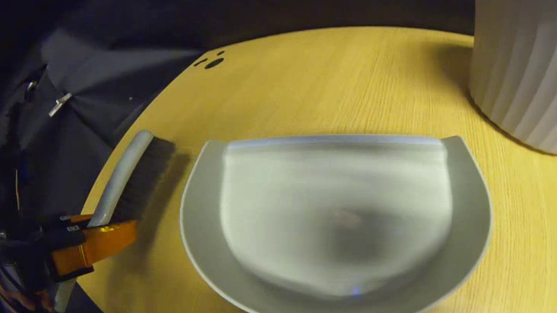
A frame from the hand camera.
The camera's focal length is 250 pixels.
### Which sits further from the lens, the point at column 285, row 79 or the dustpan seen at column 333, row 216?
the point at column 285, row 79

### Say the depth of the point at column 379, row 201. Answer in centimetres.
15.5 centimetres

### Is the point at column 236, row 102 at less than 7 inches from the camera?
no

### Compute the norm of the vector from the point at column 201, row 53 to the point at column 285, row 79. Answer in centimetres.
50.6 centimetres

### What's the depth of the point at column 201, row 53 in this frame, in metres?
0.724 metres

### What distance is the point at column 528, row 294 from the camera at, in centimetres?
8.1 centimetres

